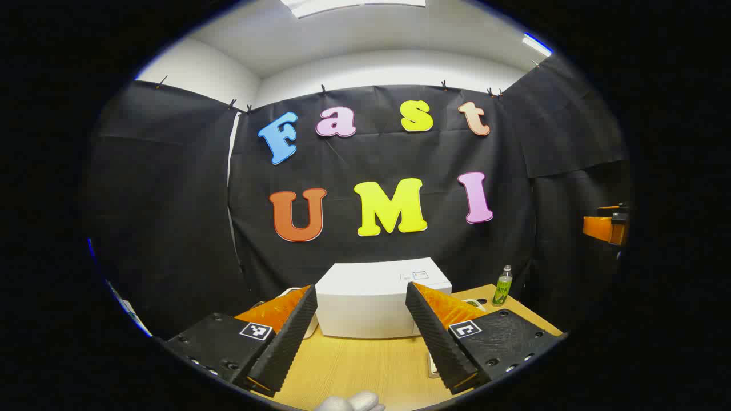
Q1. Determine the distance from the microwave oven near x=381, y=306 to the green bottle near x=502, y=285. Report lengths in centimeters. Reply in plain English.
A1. In the real scene, the microwave oven near x=381, y=306 and the green bottle near x=502, y=285 are separated by 44.6cm, point to point.

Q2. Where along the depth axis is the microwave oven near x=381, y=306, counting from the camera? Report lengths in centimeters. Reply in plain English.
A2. The range from the camera to the microwave oven near x=381, y=306 is 40.8cm.

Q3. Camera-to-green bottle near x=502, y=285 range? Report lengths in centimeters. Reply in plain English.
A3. Measured from the camera, the green bottle near x=502, y=285 is 44.8cm away.

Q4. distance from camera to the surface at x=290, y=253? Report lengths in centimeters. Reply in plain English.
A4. The camera is separated from the surface at x=290, y=253 by 82.4cm.

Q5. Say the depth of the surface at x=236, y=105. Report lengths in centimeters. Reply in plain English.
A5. The picture puts the surface at x=236, y=105 at a depth of 83.3cm.

